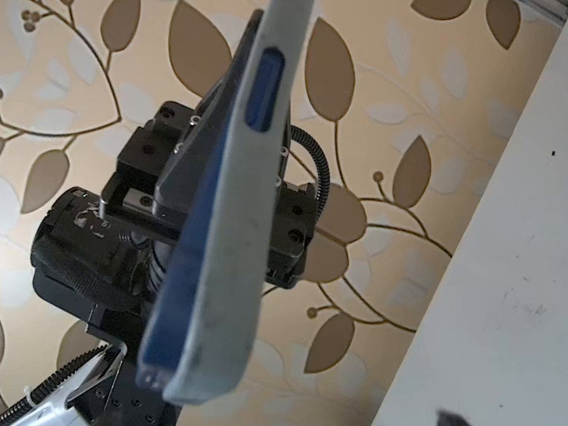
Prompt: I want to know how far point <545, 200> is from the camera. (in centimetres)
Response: Depth: 47.1 cm.

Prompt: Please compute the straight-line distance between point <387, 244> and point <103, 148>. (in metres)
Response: Looks like 0.468 m.

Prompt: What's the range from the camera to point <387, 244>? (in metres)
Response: Depth: 0.679 m.

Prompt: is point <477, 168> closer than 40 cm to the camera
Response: nope

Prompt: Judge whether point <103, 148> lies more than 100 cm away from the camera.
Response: nope

